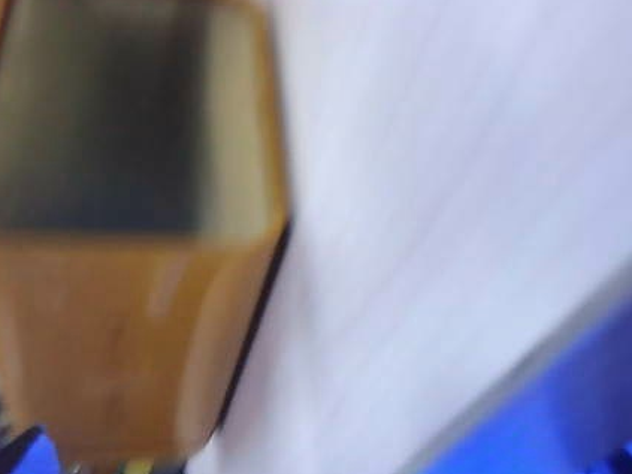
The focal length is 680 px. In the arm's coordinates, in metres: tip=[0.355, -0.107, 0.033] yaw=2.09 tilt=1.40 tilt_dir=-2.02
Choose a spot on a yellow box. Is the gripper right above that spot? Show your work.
Yellow box: at (115, 204)
Spot straight below the gripper: (343, 436)
Error right in the image ≈ -0.028 m
Error up in the image ≈ 0.040 m
Image right, in the arm's axes = (cos(yaw), sin(yaw)) = (cos(2.09), sin(2.09)) = (-0.496, 0.868)
Image up, in the arm's axes = (-sin(yaw), cos(yaw)) = (-0.868, -0.496)
Move = error right · image right + error up · image up = -0.028 · (-0.496, 0.868) + 0.040 · (-0.868, -0.496) = (-0.021, -0.044) m
New position = tip + move = (0.355, -0.107) + (-0.021, -0.044) = (0.334, -0.151) m
Distance to move = √((-0.021)² + (-0.044)²) = 0.049 m
Lined up (within 0.02 m)? 0.049 ≥ 0.02, so no
